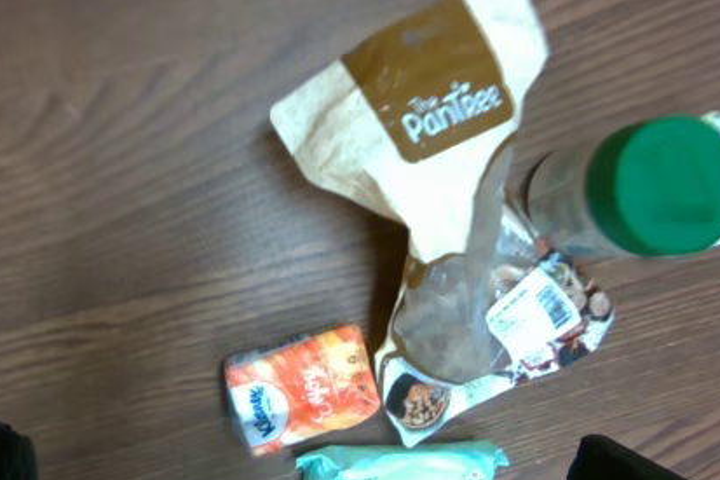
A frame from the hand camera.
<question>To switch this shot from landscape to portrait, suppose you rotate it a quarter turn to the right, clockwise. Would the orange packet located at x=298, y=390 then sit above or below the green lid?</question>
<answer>above</answer>
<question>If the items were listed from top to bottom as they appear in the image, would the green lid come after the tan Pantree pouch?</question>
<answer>yes</answer>
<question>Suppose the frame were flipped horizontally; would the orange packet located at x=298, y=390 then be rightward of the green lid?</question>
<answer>yes</answer>
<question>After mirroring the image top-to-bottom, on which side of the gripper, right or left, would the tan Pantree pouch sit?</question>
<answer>right</answer>
